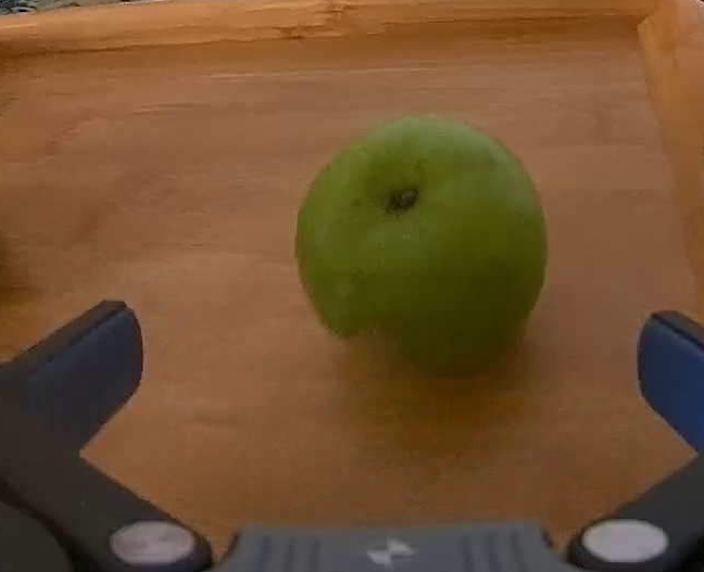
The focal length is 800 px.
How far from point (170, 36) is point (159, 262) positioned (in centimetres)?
11.9

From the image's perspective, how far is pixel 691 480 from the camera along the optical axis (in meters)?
0.069

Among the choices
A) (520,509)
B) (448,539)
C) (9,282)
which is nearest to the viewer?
(448,539)

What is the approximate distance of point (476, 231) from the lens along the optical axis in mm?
167

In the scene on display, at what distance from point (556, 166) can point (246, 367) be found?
0.112m

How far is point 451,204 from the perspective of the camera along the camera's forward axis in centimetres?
16.7

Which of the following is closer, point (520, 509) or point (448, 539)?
point (448, 539)

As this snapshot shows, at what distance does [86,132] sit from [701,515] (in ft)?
0.883

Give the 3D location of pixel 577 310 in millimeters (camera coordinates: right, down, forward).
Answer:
(59, 8, 209)

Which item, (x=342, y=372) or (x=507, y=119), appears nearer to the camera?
(x=342, y=372)

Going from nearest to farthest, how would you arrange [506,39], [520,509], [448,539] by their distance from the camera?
1. [448,539]
2. [520,509]
3. [506,39]

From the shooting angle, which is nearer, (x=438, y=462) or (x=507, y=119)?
(x=438, y=462)

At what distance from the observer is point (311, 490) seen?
0.623ft

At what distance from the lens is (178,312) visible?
0.229 m

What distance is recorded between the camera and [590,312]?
0.207 m

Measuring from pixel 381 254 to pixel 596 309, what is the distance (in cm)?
7.1

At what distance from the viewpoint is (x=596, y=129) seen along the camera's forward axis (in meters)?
0.251

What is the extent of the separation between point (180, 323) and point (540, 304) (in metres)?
0.099

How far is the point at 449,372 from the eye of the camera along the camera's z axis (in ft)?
0.610

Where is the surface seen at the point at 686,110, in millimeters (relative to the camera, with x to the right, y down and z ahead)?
(106, -53, 237)

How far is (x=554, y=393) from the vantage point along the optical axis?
0.640 feet

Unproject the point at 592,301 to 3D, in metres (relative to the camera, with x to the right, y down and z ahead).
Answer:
(0.063, 0.005, 0.210)

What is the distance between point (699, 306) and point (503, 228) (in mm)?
71
